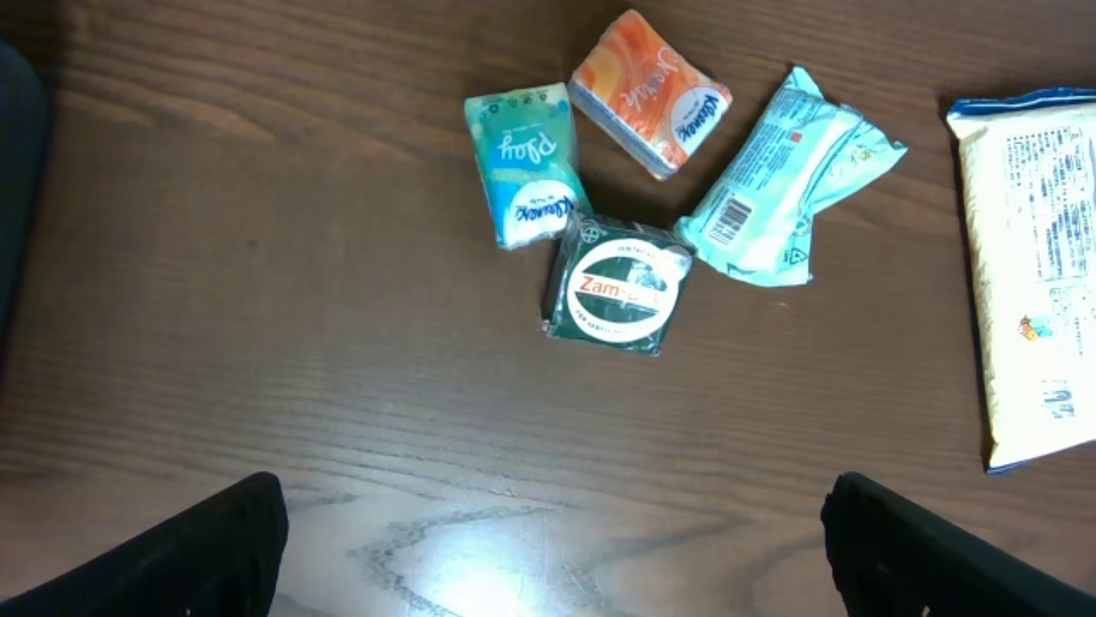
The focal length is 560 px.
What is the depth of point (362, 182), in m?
0.296
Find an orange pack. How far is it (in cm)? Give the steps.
Position in the image: (656, 103)
Opposite edges: (594, 50), (702, 141)
Size in pixels = √((702 - 594)² + (141 - 50)²) = 141 px
Real size ≈ 7.2 cm
Distance from the camera = focal length × real size / size in pixels = 560 × 7.2 / 141 = 28.6 cm
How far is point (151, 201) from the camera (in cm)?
28.3
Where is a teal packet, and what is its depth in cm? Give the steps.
Position in the image: (816, 153)
Opposite edges: (726, 274), (850, 109)
Size in pixels = √((850 - 726)² + (274 - 109)²) = 206 px
Real size ≈ 10.7 cm
Distance from the camera = focal length × real size / size in pixels = 560 × 10.7 / 206 = 29.1 cm
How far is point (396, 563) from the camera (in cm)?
29.9
